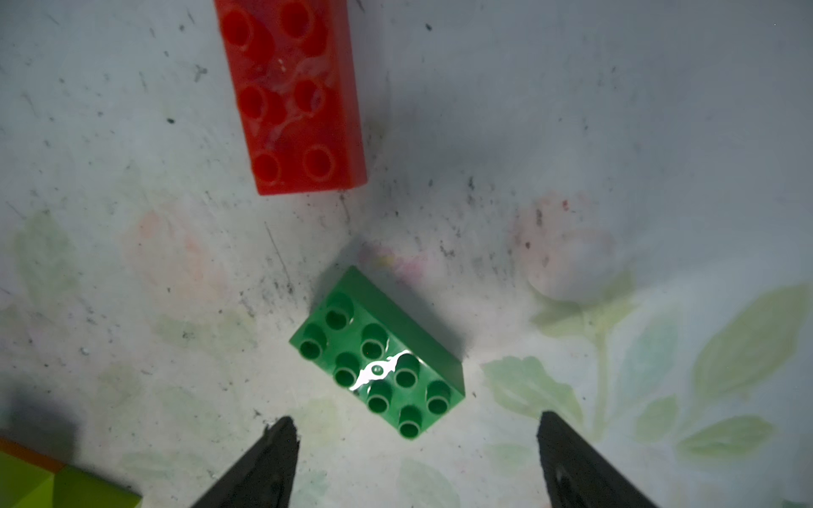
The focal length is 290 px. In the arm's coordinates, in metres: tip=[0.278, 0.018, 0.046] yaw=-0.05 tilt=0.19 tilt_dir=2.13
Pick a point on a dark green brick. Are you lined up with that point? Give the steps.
Dark green brick: at (379, 355)
Spot straight below the gripper: (416, 390)
Error right in the picture ≈ -0.013 m
Error up in the picture ≈ 0.015 m
Picture right, in the arm's axes = (cos(yaw), sin(yaw)) = (cos(-0.05), sin(-0.05)) = (0.999, -0.050)
Picture up, in the arm's axes = (-sin(yaw), cos(yaw)) = (0.050, 0.999)
Move = error right × picture right + error up × picture up = -0.013 × (0.999, -0.050) + 0.015 × (0.050, 0.999) = (-0.012, 0.016) m
New position = tip + move = (0.278, 0.018) + (-0.012, 0.016) = (0.266, 0.034) m
Distance to move = √((-0.012)² + 0.016²) = 0.02000 m
Lined up (within 0.02 m)? 0.02000 ≥ 0.02, so no
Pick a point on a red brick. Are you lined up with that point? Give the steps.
Red brick: at (294, 101)
Spot straight below the gripper: (416, 390)
Error right in the picture ≈ -0.035 m
Error up in the picture ≈ 0.091 m
Picture right, in the arm's axes = (cos(yaw), sin(yaw)) = (cos(-0.05), sin(-0.05)) = (0.999, -0.050)
Picture up, in the arm's axes = (-sin(yaw), cos(yaw)) = (0.050, 0.999)
Move = error right × picture right + error up × picture up = -0.035 × (0.999, -0.050) + 0.091 × (0.050, 0.999) = (-0.030, 0.093) m
New position = tip + move = (0.278, 0.018) + (-0.030, 0.093) = (0.248, 0.111) m
Distance to move = √((-0.030)² + 0.093²) = 0.098 m
Lined up (within 0.02 m)? 0.098 ≥ 0.02, so no
